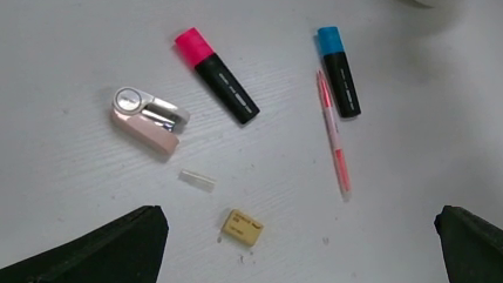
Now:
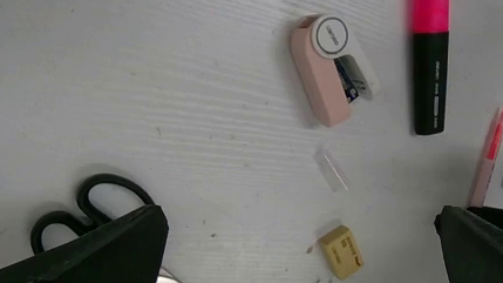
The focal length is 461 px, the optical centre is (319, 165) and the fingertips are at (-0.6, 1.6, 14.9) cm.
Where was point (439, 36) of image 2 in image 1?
[210, 59]
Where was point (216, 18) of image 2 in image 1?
[56, 135]
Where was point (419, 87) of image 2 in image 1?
[221, 95]
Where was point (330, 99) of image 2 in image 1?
[156, 137]
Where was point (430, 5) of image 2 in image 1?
[191, 45]
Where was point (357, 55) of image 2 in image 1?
[154, 101]
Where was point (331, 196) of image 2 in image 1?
[210, 196]
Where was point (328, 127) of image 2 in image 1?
[171, 154]
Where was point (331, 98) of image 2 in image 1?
[157, 136]
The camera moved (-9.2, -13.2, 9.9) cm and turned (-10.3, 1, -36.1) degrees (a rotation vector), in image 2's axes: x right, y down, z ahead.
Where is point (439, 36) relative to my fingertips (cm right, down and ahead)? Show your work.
Same point in image 1: (210, 59)
Lens distortion: small
Corrected for the turn = (210, 59) rotated by (10.3, -1, 36.1) degrees = (310, -79)
Disparity in x = 310 - 439 = -129 px
Pixels from centre = 310 - 319 = -9 px
Depth = (focal length * move right - pixels from centre * move ahead) / disparity = (461 * (-9.2) - (-9) * 9.9) / (-129) = (-4241.2 - (-89.1)) / (-129) = -4152.1 / (-129) = 32.2 cm
Right of the camera = (x - centre x) * depth / focal length = (439 - 319) * 32.2 / 461 = 8.4 cm
Down from the camera = (y - centre y) * depth / focal length = (36 - 165) * 32.2 / 461 = -9.0 cm
From the fingertips = (right, down, depth) - fingertips = (8.4, -9.0, 32.2) - (-0.6, 1.6, 14.9) = (9.0, -10.6, 17.3) cm
Between the fingers? no
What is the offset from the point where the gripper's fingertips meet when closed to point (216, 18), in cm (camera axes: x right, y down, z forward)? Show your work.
Same point in image 1: (56, 135)
Lens distortion: small
Corrected for the turn = (56, 135) rotated by (10.3, -1, 36.1) degrees = (129, -110)
Disparity in y = -110 - 18 = -128 px
Pixels from centre = -110 - 165 = -275 px
Depth = (focal length * move down - pixels from centre * move ahead) / disparity = (461 * (-13.2) - (-275) * 9.9) / (-128) = (-6085.2 - (-2722.5)) / (-128) = -3362.7 / (-128) = 26.3 cm
Right of the camera = (x - centre x) * depth / focal length = (216 - 319) * 26.3 / 461 = -5.9 cm
Down from the camera = (y - centre y) * depth / focal length = (18 - 165) * 26.3 / 461 = -8.4 cm
From the fingertips = (right, down, depth) - fingertips = (-5.9, -8.4, 26.3) - (-0.6, 1.6, 14.9) = (-5.3, -10.0, 11.4) cm
Between the fingers? no
